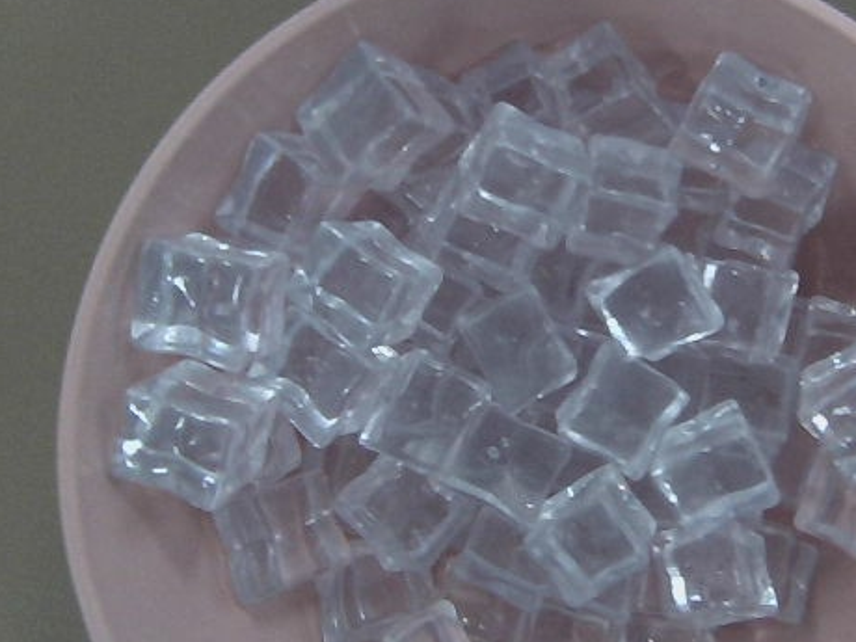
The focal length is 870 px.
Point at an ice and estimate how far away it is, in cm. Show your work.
Location: (209, 294)
Edges: (138, 283), (282, 319)
Size in the image = √((282 - 138)² + (319 - 283)²) = 148 px
Real size ≈ 2.8 cm
Distance = focal length · real size / size in the image = 870 · 2.8 / 148 = 16.5 cm
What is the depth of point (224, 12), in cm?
25.1
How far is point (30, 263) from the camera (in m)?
0.24
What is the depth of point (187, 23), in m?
0.25
